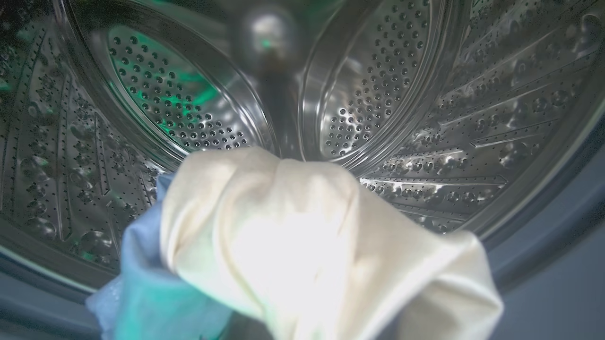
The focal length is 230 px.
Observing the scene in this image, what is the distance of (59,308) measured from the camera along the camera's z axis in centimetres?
13.7

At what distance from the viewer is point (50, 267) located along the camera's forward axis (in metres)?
0.155
